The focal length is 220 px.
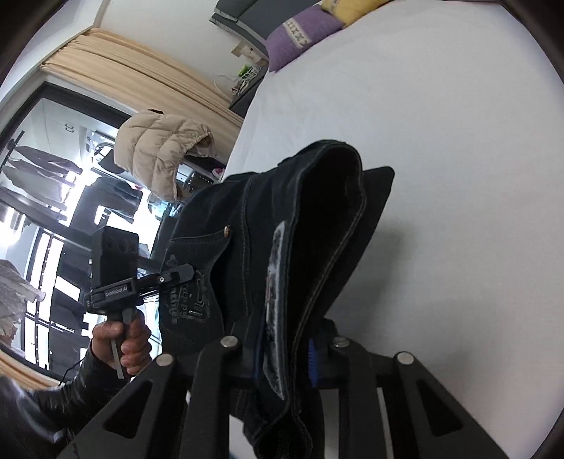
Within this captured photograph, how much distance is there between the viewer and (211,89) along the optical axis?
149.6 cm

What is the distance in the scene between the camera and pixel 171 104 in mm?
1207

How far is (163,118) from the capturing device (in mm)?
1033

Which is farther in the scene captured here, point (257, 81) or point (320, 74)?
point (257, 81)

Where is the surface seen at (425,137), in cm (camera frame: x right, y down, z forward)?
(16.2, -12.1, 18.7)

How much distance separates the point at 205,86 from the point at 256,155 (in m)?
1.618

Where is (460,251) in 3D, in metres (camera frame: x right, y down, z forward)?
(0.145, 0.006, 0.134)

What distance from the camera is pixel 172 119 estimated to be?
106.4 cm

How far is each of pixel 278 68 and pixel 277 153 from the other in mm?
695

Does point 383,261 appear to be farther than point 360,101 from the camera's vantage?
No

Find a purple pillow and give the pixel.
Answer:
(302, 31)

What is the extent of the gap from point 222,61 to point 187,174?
44.24 inches

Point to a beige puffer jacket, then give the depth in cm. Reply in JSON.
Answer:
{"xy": [158, 148], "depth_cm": 103.5}

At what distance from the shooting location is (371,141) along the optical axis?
0.248m

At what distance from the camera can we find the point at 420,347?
133 millimetres

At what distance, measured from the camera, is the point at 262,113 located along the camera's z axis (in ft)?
2.017

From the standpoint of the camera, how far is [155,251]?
1.302 metres

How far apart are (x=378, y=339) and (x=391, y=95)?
12.83 inches

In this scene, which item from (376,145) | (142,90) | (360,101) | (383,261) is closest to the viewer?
(383,261)
